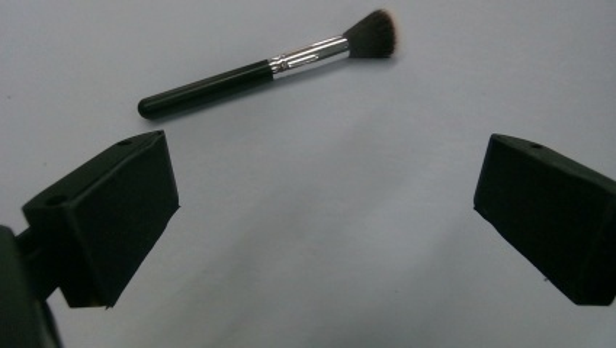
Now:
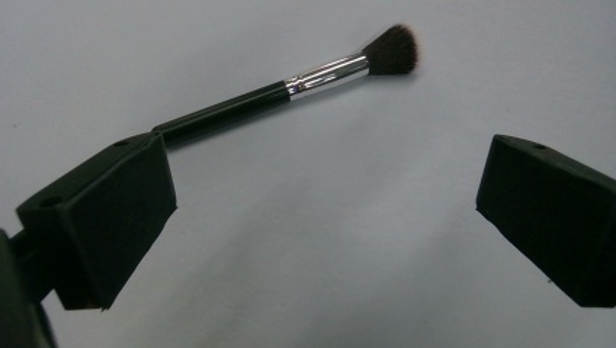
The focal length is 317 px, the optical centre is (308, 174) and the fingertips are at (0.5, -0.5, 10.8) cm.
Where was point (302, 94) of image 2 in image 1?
[285, 73]
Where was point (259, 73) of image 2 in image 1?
[244, 53]
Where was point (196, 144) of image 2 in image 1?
[183, 117]
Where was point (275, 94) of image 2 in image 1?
[258, 72]
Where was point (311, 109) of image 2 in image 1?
[295, 88]
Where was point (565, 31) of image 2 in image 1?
[541, 23]
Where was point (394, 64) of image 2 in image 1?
[374, 47]
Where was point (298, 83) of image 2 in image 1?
[281, 62]
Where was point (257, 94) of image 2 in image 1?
[241, 72]
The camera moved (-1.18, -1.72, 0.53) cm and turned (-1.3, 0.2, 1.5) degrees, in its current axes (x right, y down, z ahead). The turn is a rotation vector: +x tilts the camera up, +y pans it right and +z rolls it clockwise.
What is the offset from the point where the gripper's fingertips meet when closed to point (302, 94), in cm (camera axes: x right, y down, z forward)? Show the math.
Match in image 1: (285, 73)
Lens distortion: small
Without the rotation = (285, 73) rotated by (1.3, -0.2, -1.5) degrees = (281, 66)
Shift in y = 66 - 94 = -28 px
Pixels from centre = 66 - 174 = -108 px
Depth = (focal length · move down - pixels from centre · move ahead) / shift = (317 · (-1.72) - (-108) · 0.53) / (-28) = (-545.24 - (-57.24)) / (-28) = -488 / (-28) = 17.4 cm
Right of the camera = (x - centre x) · depth / focal length = (302 - 308) · 17.4 / 317 = -0.3 cm
Down from the camera = (y - centre y) · depth / focal length = (94 - 174) · 17.4 / 317 = -4.4 cm
Offset = (right, down, depth) - fingertips = (-0.3, -4.4, 17.4) - (0.5, -0.5, 10.8) = (-0.8, -3.9, 6.6) cm
Between the fingers? no
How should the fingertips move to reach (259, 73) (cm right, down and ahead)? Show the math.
Match in image 1: (244, 53)
Lens distortion: small
Without the rotation = (244, 53) rotated by (1.3, -0.2, -1.5) degrees = (239, 46)
Shift in y = 46 - 73 = -27 px
Pixels from centre = 46 - 174 = -128 px
Depth = (focal length · move down - pixels from centre · move ahead) / shift = (317 · (-1.72) - (-128) · 0.53) / (-27) = (-545.24 - (-67.84)) / (-27) = -477.4 / (-27) = 17.7 cm
Right of the camera = (x - centre x) · depth / focal length = (259 - 308) · 17.7 / 317 = -2.7 cm
Down from the camera = (y - centre y) · depth / focal length = (73 - 174) · 17.7 / 317 = -5.6 cm
Offset = (right, down, depth) - fingertips = (-2.7, -5.6, 17.7) - (0.5, -0.5, 10.8) = (-3.2, -5.1, 6.9) cm
Between the fingers? no
